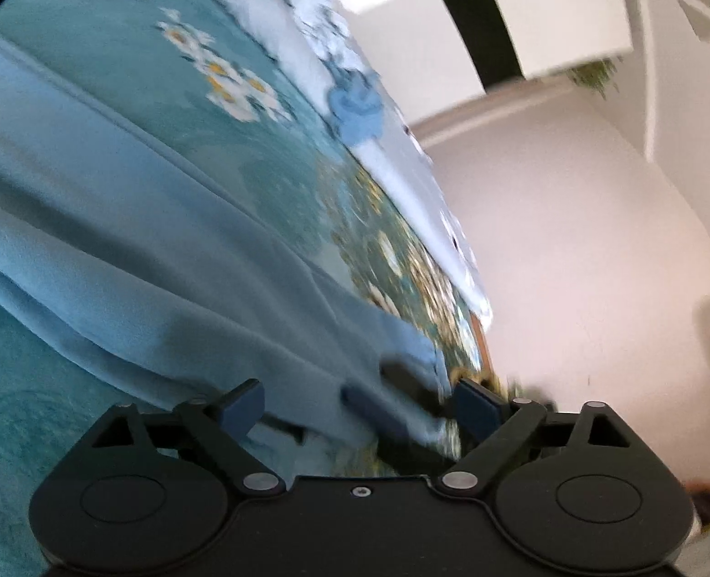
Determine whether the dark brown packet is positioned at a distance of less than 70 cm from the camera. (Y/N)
Not found
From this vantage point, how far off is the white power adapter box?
Not in frame
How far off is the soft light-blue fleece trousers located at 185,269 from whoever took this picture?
16.1 cm
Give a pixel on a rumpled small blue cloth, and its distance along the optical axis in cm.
358,110, 50.7 cm
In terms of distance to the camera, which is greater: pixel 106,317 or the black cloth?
Not visible
